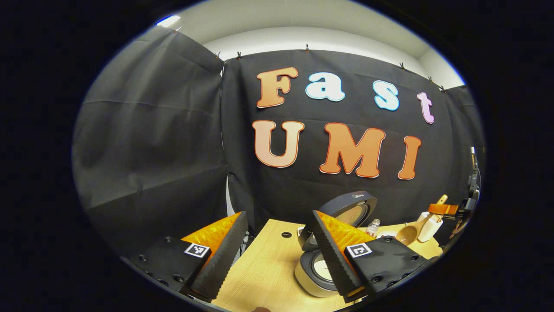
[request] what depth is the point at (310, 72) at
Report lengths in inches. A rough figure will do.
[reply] It's roughly 28 in from the lens.
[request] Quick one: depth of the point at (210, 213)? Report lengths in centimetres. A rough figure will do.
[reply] I'd say 78 cm.
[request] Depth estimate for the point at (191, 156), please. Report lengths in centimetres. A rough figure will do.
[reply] I'd estimate 67 cm.
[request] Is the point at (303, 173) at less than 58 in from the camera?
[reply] Yes
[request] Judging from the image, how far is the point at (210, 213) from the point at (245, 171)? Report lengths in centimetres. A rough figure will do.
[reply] Roughly 44 cm in a straight line.
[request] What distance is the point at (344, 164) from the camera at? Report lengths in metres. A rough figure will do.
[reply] Maybe 0.72 m.
